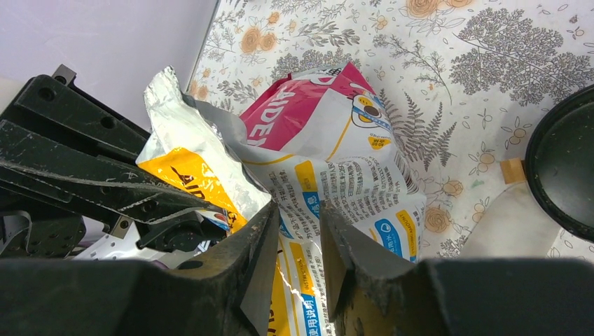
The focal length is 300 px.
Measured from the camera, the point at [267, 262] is 4 inches away.
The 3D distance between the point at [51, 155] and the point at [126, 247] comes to 10 inches.
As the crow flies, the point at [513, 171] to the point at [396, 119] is 6 inches.
